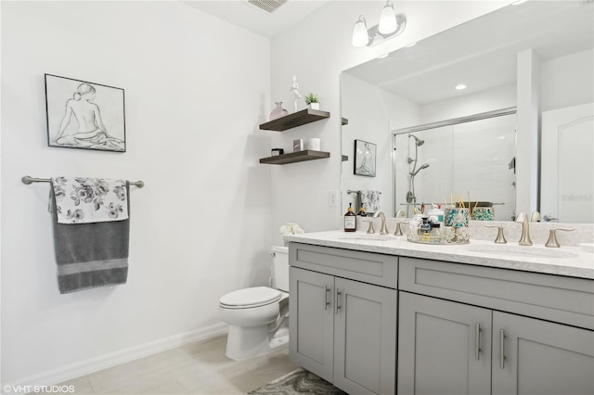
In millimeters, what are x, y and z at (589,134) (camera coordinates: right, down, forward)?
(1255, -269, 1374)

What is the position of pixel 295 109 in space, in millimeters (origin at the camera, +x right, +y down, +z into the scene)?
(-11, -721, 2635)

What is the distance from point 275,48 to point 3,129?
6.94 feet

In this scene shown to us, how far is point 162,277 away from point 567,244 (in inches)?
95.4

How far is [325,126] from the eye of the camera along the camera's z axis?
2.50m

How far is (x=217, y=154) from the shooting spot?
267 cm

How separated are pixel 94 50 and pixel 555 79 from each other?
2618 millimetres

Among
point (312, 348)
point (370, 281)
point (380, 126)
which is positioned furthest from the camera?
point (380, 126)

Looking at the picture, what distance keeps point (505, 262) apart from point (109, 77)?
8.08ft

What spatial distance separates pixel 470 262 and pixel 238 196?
2015 millimetres

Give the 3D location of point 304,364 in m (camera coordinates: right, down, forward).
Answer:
(0.05, 0.97, 1.85)

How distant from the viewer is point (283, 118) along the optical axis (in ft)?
8.27

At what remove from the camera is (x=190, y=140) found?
253 centimetres

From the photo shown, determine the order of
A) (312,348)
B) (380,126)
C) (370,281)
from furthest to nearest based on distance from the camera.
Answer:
1. (380,126)
2. (312,348)
3. (370,281)

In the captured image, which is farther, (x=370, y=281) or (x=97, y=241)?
(x=97, y=241)

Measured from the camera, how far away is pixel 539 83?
151 centimetres

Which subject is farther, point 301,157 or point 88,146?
point 301,157

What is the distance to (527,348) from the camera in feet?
3.48

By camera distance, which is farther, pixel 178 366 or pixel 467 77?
pixel 178 366

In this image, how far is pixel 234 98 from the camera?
2.78 meters

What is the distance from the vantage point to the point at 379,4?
2135 millimetres

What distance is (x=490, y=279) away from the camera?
114 cm

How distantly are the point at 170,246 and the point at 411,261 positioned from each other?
178cm
